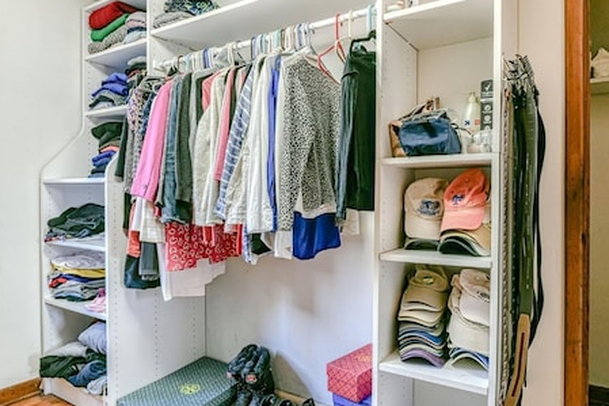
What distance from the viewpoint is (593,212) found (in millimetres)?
2449

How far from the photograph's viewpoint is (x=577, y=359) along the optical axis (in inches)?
62.9

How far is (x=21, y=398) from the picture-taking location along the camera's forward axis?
2376 millimetres

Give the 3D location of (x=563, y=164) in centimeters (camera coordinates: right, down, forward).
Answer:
(90, -13, 161)

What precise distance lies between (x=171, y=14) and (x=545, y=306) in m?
2.04

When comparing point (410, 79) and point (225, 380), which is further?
point (225, 380)

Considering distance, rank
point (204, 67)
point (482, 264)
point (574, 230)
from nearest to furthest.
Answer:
point (482, 264), point (574, 230), point (204, 67)

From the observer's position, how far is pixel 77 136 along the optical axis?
8.65ft

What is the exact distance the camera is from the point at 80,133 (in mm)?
2646

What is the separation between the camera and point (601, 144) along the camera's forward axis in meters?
2.41

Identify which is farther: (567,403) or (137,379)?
(137,379)

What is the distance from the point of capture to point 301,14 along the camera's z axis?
208 cm

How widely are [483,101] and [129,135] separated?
1469 mm

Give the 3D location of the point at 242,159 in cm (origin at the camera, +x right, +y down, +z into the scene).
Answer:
(-22, -15, 161)

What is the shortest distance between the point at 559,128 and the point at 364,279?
0.96 metres

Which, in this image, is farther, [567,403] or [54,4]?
[54,4]

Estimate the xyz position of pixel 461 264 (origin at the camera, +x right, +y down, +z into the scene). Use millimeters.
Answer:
(473, 185, 1379)

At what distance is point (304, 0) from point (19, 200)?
71.1 inches

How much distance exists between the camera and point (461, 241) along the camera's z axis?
4.70ft

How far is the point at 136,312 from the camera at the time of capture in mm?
2220

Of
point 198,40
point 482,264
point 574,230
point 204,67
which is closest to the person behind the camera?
point 482,264

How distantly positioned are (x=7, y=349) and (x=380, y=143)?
7.30 feet

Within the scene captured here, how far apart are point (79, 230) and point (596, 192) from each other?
9.04ft
